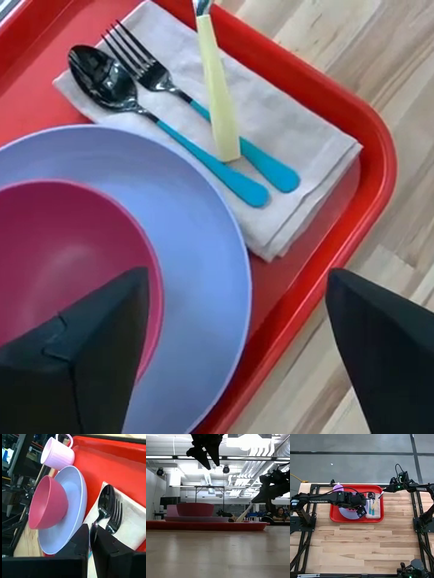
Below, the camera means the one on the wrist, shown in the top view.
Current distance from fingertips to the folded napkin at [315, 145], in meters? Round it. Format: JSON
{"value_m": 0.24}
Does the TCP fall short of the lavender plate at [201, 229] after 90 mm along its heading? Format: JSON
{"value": true}
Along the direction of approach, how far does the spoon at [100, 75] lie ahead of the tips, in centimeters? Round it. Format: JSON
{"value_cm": 24}
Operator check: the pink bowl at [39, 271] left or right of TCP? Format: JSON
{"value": "left"}
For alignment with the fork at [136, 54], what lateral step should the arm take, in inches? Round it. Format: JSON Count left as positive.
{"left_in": 3}
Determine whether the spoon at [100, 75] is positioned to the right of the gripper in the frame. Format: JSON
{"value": false}
